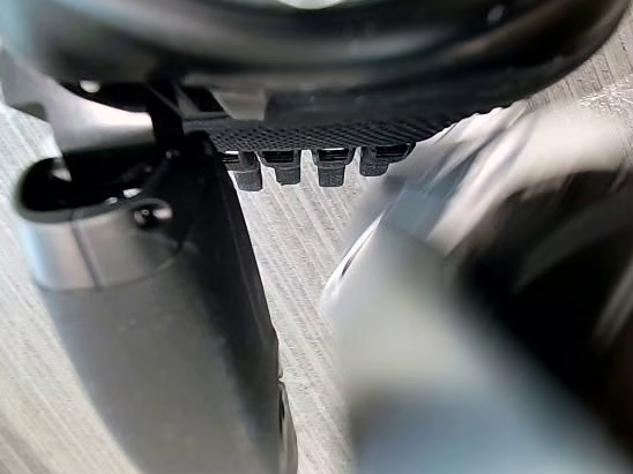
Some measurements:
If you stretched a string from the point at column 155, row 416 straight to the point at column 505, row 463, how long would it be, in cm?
12.4 cm

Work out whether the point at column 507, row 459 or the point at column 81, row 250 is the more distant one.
The point at column 507, row 459

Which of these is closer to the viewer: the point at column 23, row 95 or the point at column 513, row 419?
The point at column 23, row 95

